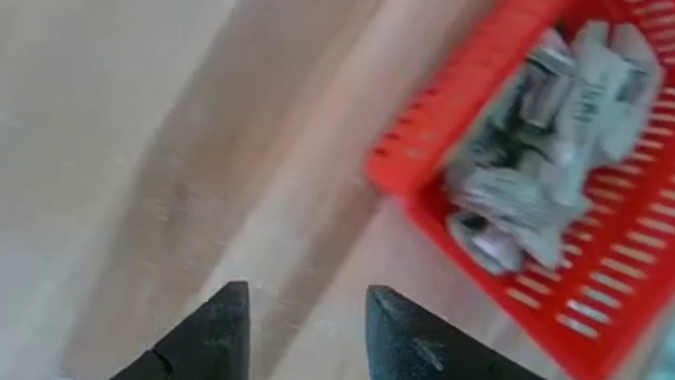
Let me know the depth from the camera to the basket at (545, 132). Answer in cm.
approx. 21.4 cm
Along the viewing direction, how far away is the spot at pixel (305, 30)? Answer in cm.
approx. 19.3 cm
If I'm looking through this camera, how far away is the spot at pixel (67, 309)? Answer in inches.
approx. 6.7 in
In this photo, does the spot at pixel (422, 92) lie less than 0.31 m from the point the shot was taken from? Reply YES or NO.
YES
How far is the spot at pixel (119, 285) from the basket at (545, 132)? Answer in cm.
approx. 16.5 cm
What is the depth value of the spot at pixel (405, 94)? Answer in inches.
approx. 8.4 in
